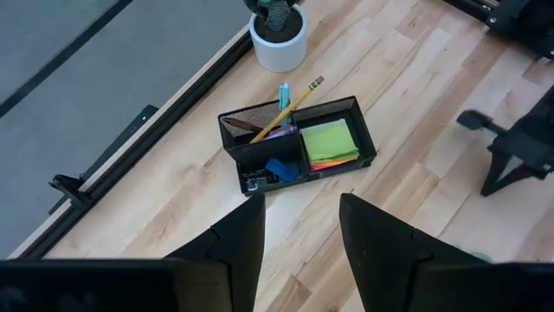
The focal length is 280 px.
Q1. The spot at 151,211 is how far from the camera?
(A) 46 centimetres
(B) 86 centimetres
A1. A

Q2. When you look at this photo, can you tell me which of the two, the spot at 128,130 or the spot at 145,144, is positioned farther away from the camera that took it?
(A) the spot at 128,130
(B) the spot at 145,144
A2. A

Q3. Find the depth of the spot at 467,106.
(A) 47 centimetres
(B) 31 centimetres
A3. A

Q4. Does the camera see the spot at 357,231 from a shorter distance than the spot at 422,251?
(A) No
(B) Yes
A4. A

Q5. Tell me the distance from the viewpoint to the spot at 212,165.
(A) 29 centimetres
(B) 48 centimetres
A5. B

Q6. In three-dimensional space, how far apart are the spot at 467,106 and the spot at 422,251?
(A) 30 centimetres
(B) 17 centimetres
(C) 51 centimetres
A6. C

